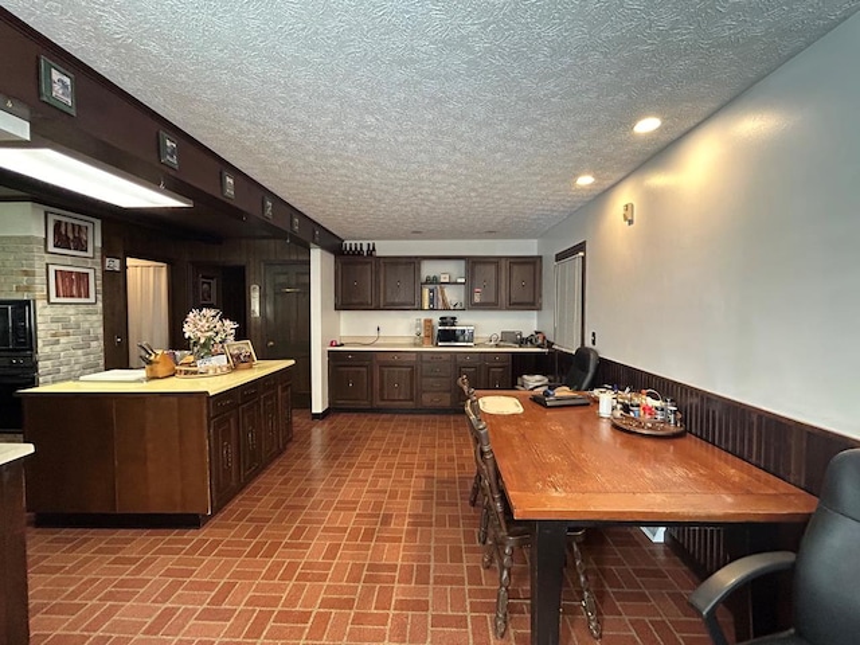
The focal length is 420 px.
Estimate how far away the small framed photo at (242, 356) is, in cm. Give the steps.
Opposite edges: (226, 354), (255, 354)
Physical size ≈ 25.8 cm
Size in pixels = 255 − 226 = 29 px
Depth = focal length × physical size / size in pixels = 420 × 25.8 / 29 = 373.7 cm
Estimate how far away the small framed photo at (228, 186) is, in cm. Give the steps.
Opposite edges: (228, 172), (228, 198)
Physical size ≈ 17.9 cm
Size in pixels = 198 − 172 = 26 px
Depth = focal length × physical size / size in pixels = 420 × 17.9 / 26 = 289.2 cm
